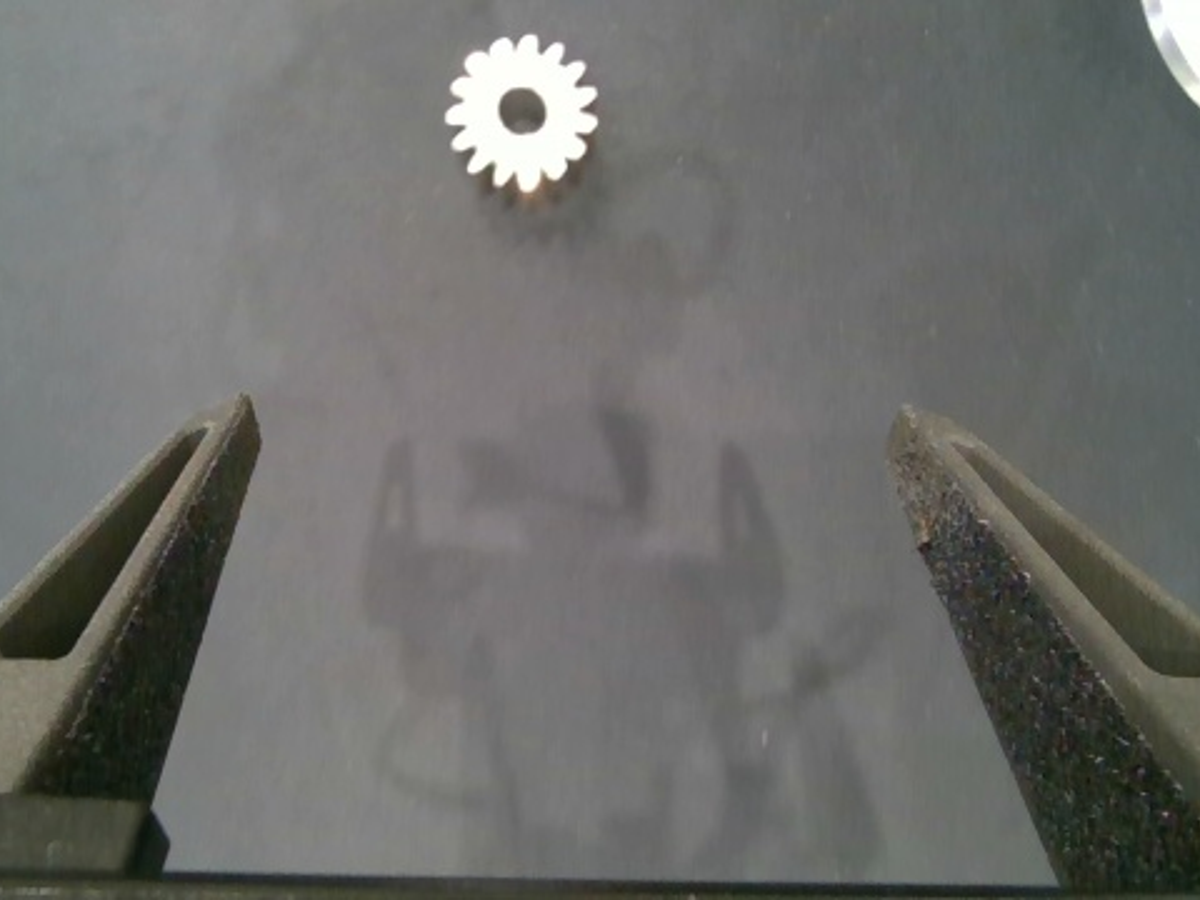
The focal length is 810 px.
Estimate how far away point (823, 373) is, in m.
0.256
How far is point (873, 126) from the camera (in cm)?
25.1
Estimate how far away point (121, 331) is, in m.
0.266
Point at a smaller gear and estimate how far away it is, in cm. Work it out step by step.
Location: (523, 121)
Edge pixels: (499, 187), (539, 53)
Size in pixels = √((539 − 499)² + (187 − 53)²) = 140 px
Real size ≈ 4.0 cm
Distance from the camera = focal length × real size / size in pixels = 810 × 4.0 / 140 = 23.1 cm
